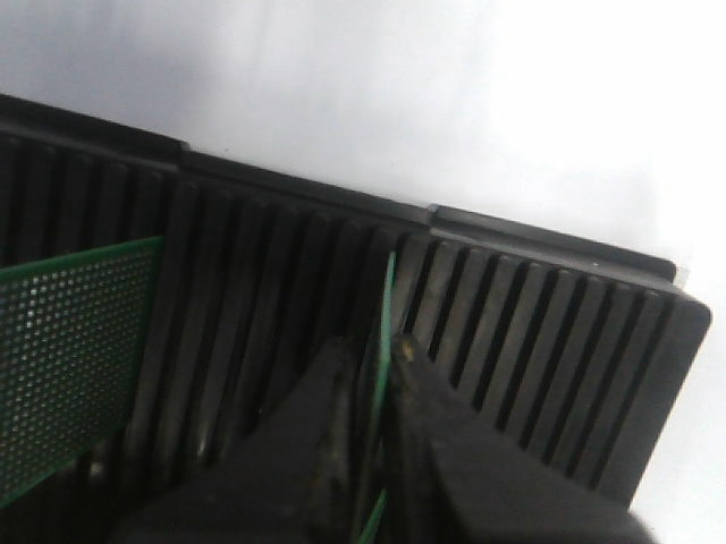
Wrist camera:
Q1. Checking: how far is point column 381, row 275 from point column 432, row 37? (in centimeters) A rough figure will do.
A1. 9 cm

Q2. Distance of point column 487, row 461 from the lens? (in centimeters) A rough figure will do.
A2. 7 cm

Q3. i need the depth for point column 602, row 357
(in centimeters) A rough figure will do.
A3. 17 cm

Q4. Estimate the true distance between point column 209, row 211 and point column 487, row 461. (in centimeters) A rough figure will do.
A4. 11 cm

